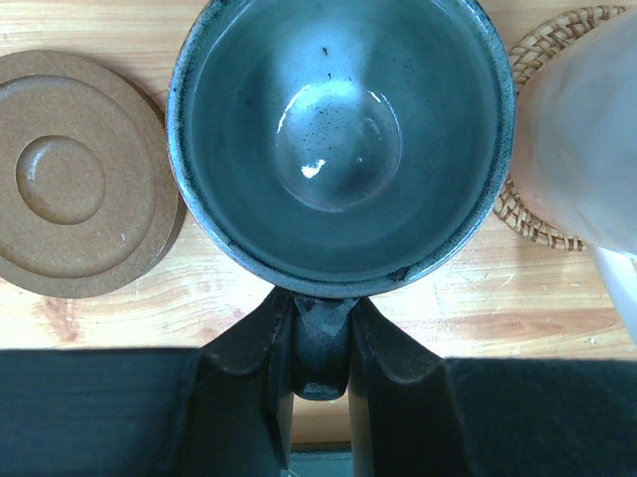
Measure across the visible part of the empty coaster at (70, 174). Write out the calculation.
True size ≈ 10.4 cm
Edges: (91, 62), (91, 295)
Size in the image = 295 - 62 = 233 px
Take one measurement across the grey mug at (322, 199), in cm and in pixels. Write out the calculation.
True size ≈ 7.3 cm
Edges: (184, 199), (495, 199)
Size in the image = 495 - 184 = 311 px
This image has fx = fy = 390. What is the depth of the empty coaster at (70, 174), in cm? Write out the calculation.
Depth = focal length × true size / size in the image = 390 × 10.4 / 233 = 17.4 cm
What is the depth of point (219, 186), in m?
0.101
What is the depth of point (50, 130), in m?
0.170
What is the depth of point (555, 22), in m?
0.168
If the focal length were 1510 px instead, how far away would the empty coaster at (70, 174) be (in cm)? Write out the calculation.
Depth = focal length × true size / size in the image = 1510 × 10.4 / 233 = 67.4 cm
